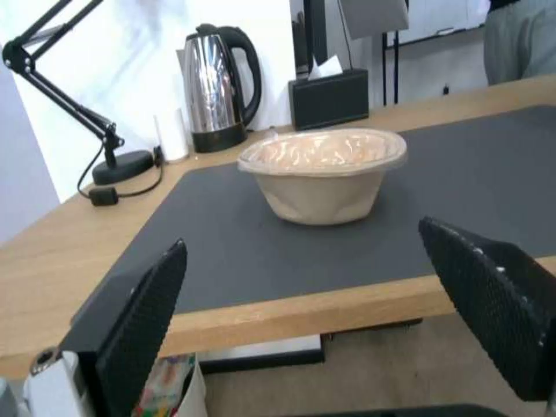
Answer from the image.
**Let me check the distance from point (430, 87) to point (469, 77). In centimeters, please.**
Around 34.7 centimeters.

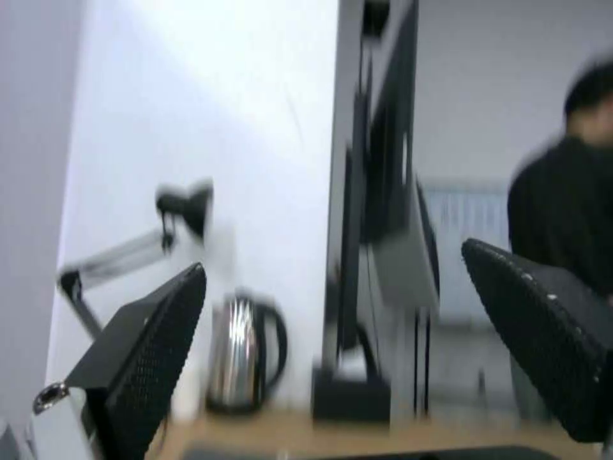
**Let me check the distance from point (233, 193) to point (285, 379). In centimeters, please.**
Around 44.6 centimeters.

